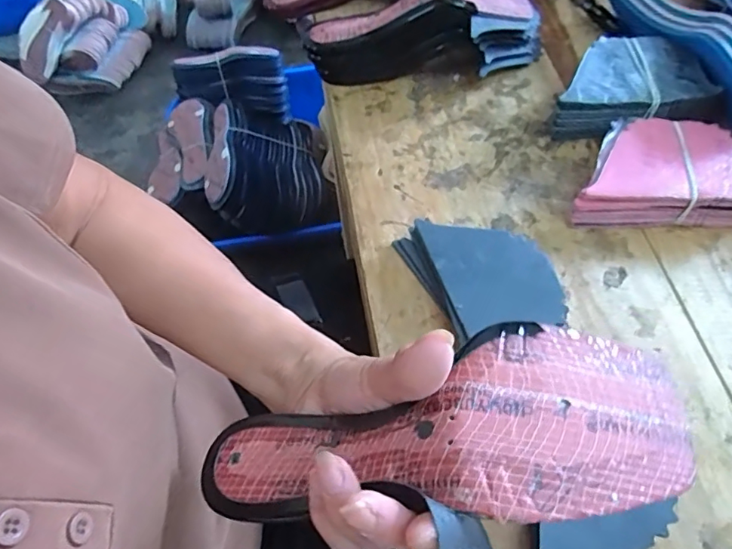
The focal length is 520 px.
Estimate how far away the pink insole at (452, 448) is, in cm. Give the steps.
Edge pixels: (207, 451), (694, 451)
Actual size ~ 21.8 cm
Size in pixels = 694 - 207 = 487 px
Depth = focal length * actual size / size in pixels = 520 * 21.8 / 487 = 23.3 cm
